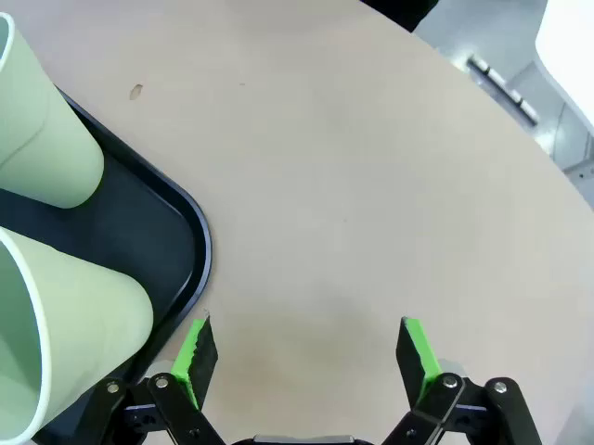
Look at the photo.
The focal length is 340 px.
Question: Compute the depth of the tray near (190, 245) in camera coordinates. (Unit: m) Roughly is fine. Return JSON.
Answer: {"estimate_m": 0.24}

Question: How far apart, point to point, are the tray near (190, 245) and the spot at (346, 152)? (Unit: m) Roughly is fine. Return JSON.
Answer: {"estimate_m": 0.15}

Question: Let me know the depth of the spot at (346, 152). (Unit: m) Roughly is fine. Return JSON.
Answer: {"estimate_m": 0.27}

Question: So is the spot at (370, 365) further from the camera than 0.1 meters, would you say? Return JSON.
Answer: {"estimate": true}

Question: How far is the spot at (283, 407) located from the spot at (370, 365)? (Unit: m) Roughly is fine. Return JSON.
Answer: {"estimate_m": 0.08}

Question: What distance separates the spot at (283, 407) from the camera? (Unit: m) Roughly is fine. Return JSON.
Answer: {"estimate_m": 0.24}

